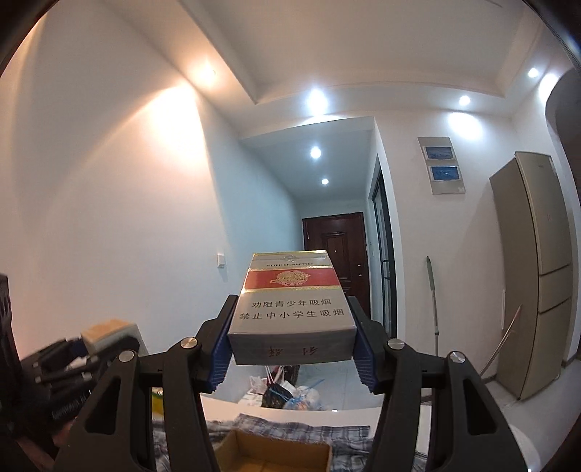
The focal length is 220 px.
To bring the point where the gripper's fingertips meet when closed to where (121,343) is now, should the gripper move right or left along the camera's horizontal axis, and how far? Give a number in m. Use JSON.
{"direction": "left", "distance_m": 0.130}

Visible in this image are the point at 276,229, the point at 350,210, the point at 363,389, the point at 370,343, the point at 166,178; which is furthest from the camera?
the point at 350,210

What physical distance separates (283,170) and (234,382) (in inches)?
98.92

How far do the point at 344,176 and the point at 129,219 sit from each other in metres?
2.881

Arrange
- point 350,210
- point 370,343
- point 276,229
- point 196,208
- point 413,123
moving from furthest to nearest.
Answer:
point 350,210
point 276,229
point 413,123
point 196,208
point 370,343

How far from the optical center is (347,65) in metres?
1.251

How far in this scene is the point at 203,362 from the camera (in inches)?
2.63

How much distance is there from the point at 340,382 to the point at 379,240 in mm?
1971

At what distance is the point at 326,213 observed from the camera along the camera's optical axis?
440.5 cm

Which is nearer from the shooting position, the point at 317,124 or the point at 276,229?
the point at 317,124

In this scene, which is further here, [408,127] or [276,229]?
[276,229]

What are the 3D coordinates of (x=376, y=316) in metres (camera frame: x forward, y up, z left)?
(3.342, -1.221, -1.437)

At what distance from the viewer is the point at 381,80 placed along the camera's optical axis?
1.261 m

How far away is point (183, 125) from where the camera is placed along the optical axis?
1153 millimetres

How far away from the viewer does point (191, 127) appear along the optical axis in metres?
1.230

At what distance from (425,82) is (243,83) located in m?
1.421

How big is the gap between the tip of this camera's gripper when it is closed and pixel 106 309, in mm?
895

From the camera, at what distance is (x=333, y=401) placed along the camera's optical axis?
1584mm

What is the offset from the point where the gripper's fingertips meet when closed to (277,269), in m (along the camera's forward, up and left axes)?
(0.004, 0.021, 0.008)

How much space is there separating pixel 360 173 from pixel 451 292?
2178 millimetres

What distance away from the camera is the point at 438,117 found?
1439 mm

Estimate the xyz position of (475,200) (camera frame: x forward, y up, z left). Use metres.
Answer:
(1.301, 0.338, -1.487)

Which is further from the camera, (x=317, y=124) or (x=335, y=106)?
(x=317, y=124)

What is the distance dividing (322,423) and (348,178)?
317.2 cm

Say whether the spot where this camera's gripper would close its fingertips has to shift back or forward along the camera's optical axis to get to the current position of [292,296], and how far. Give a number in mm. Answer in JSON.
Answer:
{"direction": "back", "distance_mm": 22}

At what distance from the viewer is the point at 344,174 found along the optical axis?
303.9 centimetres

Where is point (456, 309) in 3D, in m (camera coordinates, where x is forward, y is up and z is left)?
(1.257, -0.495, -1.236)
